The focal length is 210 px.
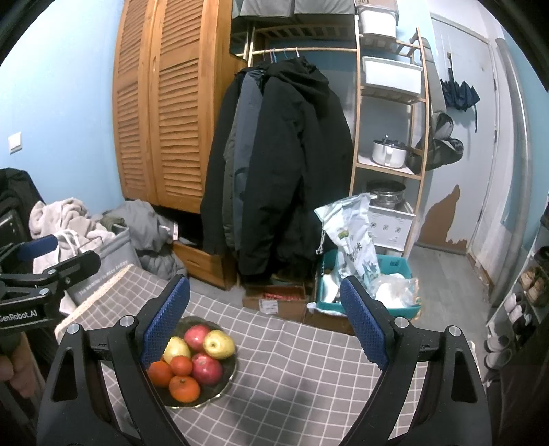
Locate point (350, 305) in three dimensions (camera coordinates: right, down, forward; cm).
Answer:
(4.3, 4.3, 9.6)

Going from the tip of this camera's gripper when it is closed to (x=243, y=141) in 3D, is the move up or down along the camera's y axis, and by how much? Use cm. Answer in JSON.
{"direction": "up", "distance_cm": 28.8}

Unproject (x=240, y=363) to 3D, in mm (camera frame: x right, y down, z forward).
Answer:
(-56, 309, 386)

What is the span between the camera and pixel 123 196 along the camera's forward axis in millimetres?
1134

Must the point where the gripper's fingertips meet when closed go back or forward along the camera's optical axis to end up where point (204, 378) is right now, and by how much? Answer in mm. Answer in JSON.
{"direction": "forward", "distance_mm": 188}

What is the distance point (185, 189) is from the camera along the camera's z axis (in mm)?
880

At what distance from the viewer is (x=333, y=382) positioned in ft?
1.113

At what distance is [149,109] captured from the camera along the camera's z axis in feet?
2.549

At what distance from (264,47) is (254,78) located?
47.1cm

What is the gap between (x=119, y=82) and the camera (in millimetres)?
771

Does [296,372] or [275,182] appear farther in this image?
[275,182]

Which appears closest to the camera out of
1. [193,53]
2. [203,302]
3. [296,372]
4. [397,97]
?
[296,372]

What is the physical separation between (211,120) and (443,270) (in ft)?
5.712

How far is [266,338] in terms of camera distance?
0.442m

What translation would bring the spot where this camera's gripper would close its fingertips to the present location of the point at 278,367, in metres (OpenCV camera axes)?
(0.026, 0.269, 0.239)

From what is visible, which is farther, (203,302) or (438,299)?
(438,299)

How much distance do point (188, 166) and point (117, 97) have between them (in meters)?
0.694

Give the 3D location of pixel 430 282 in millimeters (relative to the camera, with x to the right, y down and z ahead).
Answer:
(1094, 402, 1048)

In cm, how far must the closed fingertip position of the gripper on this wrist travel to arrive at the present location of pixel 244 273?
62.4

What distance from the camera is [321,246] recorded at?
61.9cm

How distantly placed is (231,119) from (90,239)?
0.677m

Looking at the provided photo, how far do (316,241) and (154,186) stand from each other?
810 millimetres

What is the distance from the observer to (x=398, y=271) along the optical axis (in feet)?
2.357

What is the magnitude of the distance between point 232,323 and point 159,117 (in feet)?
2.839

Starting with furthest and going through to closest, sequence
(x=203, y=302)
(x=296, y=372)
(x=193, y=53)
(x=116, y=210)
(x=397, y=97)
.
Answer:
(x=116, y=210)
(x=397, y=97)
(x=193, y=53)
(x=203, y=302)
(x=296, y=372)

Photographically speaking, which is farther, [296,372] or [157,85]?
[157,85]

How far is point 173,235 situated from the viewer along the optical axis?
1.069 m
